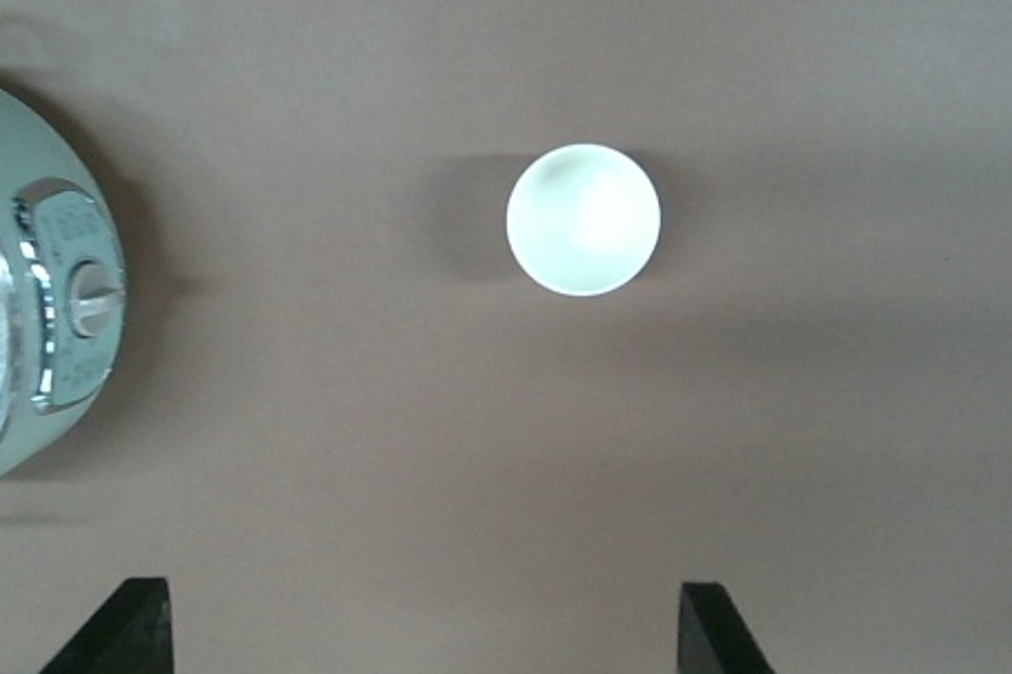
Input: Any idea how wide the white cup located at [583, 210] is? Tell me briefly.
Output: Around 82 mm, I'd say.
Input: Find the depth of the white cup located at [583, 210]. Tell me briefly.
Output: It's about 480 mm away.
